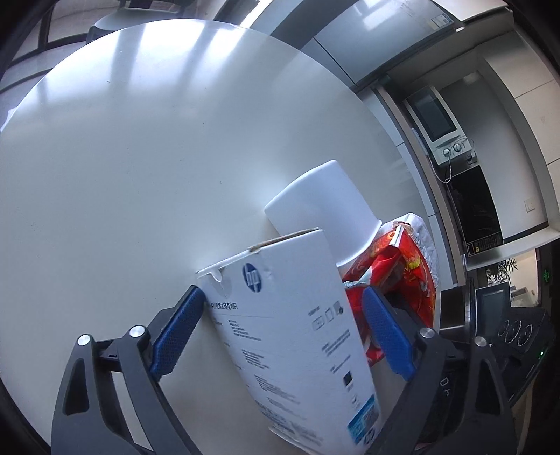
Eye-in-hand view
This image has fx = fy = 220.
Question: Give the range difference of point (301,100) relative to the white round table near (140,157). Report lengths in mm. Digits only.
Answer: 146

Question: What is the distance between the camera and the white upturned cup near (325,210), in mm? Digits only.
Answer: 124

Question: In this picture, how far from the camera is the white HP box near (290,315), in mm? Digits only.
Answer: 68

Question: Say whether point (191,327) is located less than 160 mm from the camera that shot this. (yes/no)
Answer: yes

Question: the depth at point (253,365), in mm? Digits only.
Answer: 90

